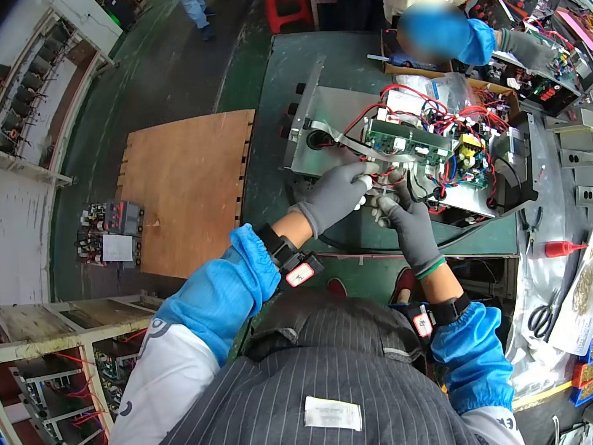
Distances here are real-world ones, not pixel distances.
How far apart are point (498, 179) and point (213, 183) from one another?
1.264m

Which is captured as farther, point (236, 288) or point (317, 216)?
point (317, 216)

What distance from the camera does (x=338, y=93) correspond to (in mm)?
488

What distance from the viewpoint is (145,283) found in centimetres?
141.5

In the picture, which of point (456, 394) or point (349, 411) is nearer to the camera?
point (349, 411)

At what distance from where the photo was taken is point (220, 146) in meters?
1.371

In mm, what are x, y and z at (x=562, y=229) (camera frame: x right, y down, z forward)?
(796, 11, 469)

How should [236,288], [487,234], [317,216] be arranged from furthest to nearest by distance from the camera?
[487,234]
[317,216]
[236,288]

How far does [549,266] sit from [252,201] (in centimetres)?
81.9

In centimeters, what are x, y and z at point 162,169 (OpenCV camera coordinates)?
(-83.6, -32.6, 141.5)

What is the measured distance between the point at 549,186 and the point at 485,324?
594mm

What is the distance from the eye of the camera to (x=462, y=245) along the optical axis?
539 millimetres

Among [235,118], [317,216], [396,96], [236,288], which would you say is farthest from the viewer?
[235,118]

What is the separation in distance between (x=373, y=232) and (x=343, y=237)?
0.077m

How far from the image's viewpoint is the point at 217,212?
131.2 centimetres

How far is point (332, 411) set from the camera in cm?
18.4

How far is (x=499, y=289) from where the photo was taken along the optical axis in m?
0.585

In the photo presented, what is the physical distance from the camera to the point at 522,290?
0.483 m

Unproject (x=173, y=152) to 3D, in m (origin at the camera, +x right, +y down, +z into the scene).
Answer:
(-0.766, -0.422, 1.417)

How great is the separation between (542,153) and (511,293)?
0.468 m

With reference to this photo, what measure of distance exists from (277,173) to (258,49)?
151.3 cm

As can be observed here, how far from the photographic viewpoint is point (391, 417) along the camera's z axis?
17.6 cm

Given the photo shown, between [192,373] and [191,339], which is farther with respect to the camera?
[191,339]
